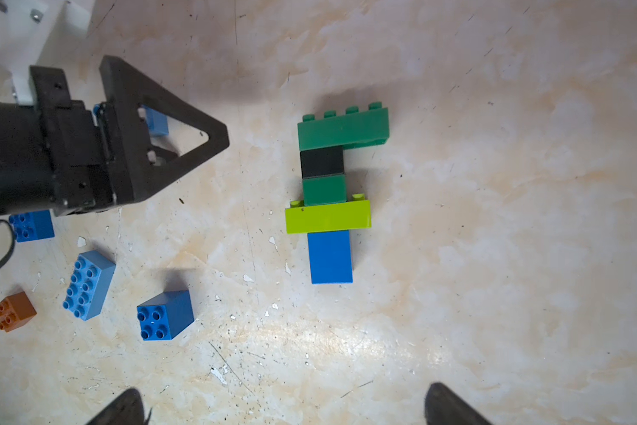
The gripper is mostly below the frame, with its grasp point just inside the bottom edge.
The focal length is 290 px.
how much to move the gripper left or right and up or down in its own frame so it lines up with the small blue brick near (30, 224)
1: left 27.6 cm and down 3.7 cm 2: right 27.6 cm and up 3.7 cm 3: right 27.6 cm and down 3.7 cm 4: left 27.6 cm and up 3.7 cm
1
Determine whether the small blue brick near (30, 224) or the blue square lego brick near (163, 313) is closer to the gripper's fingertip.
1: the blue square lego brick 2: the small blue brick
1
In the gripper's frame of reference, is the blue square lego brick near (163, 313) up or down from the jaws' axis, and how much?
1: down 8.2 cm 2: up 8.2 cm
1
